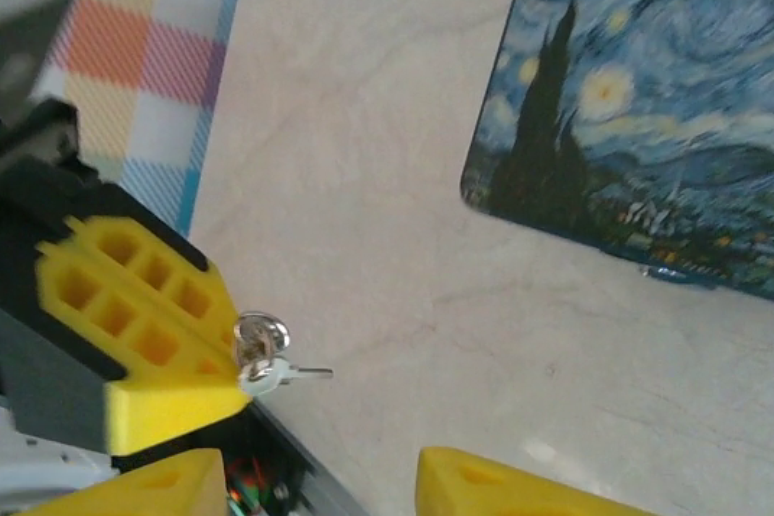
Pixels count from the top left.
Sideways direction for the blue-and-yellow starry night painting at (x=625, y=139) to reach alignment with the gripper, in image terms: left.
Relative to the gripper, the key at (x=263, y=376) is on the left.
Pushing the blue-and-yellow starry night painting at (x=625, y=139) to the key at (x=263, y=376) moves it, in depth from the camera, closer
